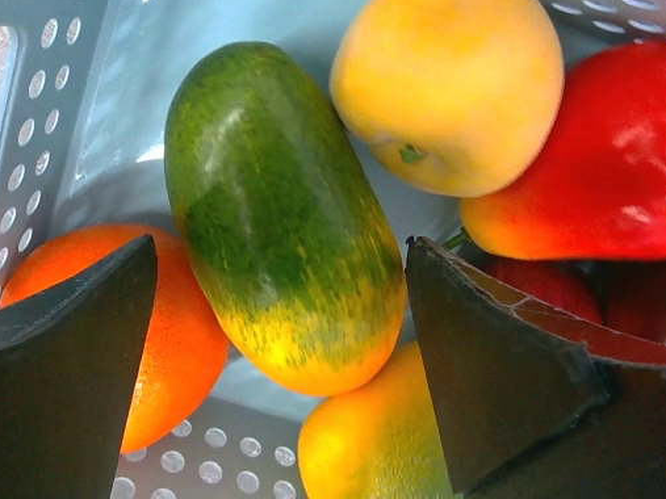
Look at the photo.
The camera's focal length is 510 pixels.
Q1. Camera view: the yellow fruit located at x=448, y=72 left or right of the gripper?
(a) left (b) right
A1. (b) right

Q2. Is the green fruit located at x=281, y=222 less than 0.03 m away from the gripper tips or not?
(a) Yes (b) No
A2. (a) Yes

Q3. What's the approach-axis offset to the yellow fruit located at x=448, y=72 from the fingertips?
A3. 0.019 m

